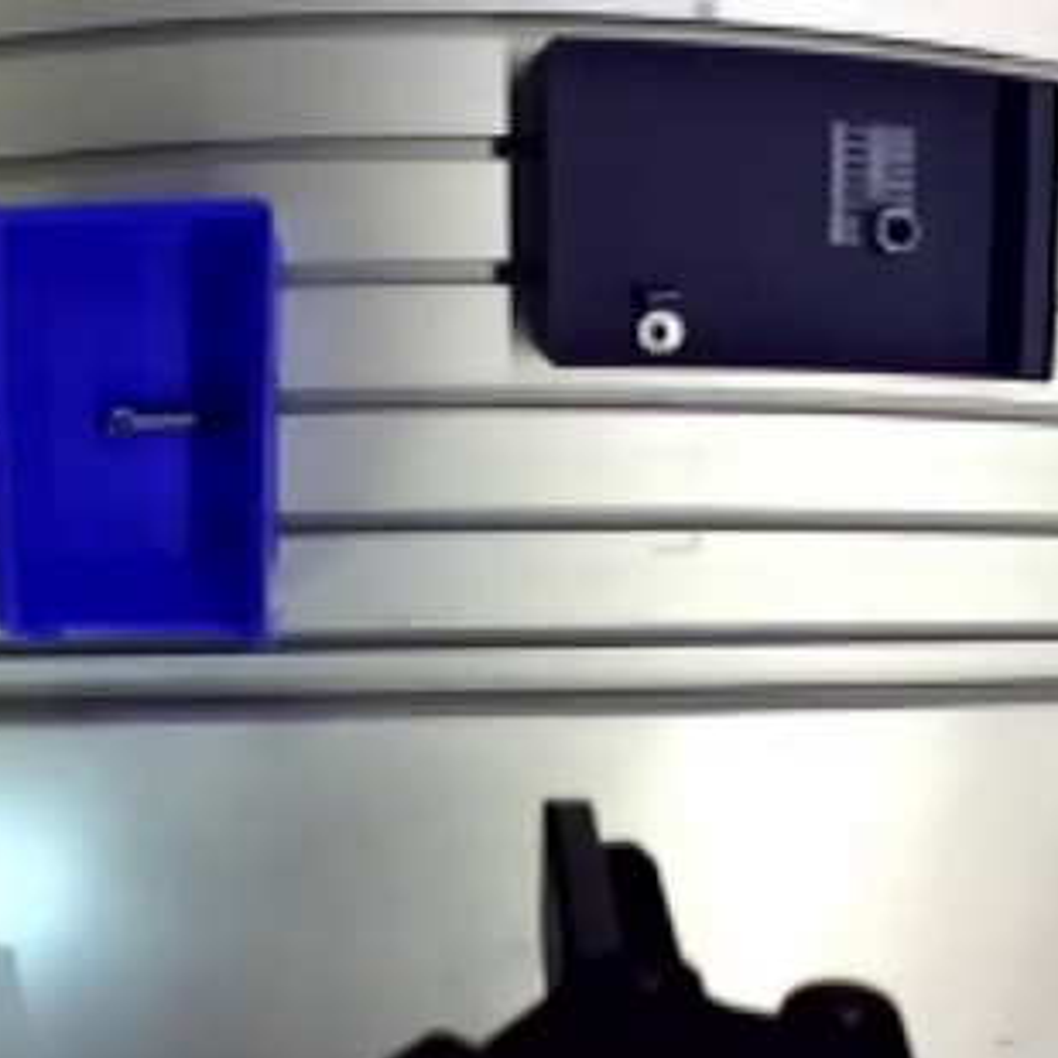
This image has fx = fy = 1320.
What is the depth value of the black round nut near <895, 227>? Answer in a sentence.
The camera is separated from the black round nut near <895, 227> by 48 cm.
